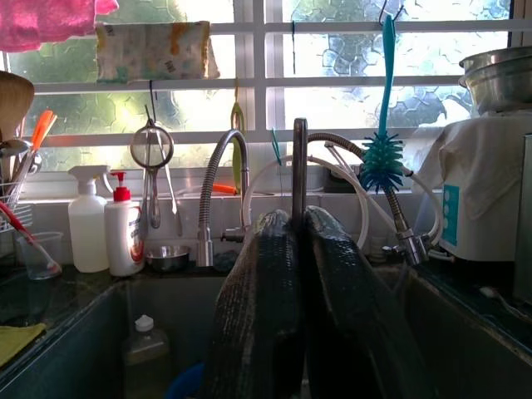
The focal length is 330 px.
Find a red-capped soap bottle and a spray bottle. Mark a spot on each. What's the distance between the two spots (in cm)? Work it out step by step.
Red-capped soap bottle: pixel (122, 212), depth ≈ 57.9 cm
Spray bottle: pixel (86, 209), depth ≈ 58.9 cm
Gap in the image plane ≈ 7.0 cm
Depth gap = 58.9 − 57.9 = 1.0 cm
Straight-line distance = √(gap in the image plane² + depth gap²) = √(7.0² + 1.0²) = 7.1 cm
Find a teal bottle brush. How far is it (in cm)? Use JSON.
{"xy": [381, 168], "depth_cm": 46.3}
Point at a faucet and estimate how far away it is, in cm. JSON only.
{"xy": [231, 234], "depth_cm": 60.2}
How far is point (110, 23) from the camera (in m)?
0.644
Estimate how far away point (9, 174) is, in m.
0.570
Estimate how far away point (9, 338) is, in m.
0.381
